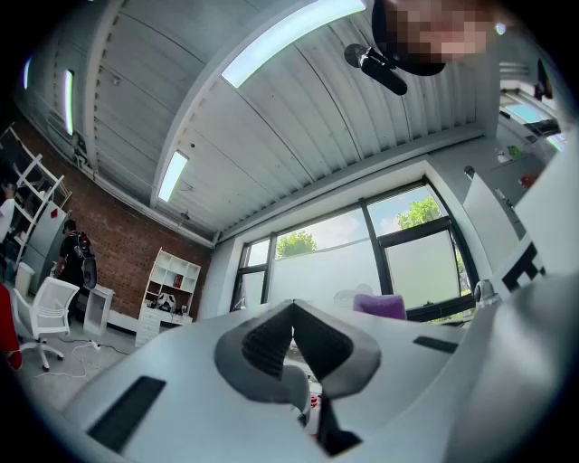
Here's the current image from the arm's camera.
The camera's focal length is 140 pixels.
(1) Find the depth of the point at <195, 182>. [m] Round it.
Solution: Looks like 2.0 metres.
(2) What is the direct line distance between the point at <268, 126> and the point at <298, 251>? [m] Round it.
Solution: Roughly 1.8 metres.
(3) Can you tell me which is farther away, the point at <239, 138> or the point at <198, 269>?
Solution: The farther one is the point at <198, 269>.
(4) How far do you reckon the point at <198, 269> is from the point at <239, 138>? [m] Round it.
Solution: Straight line: 2.9 metres.
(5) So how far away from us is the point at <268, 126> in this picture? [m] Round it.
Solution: 1.3 metres from the camera.
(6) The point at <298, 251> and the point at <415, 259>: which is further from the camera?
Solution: The point at <298, 251>, by depth.
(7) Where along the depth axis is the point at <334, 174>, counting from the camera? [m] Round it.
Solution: Roughly 1.8 metres from the viewpoint.
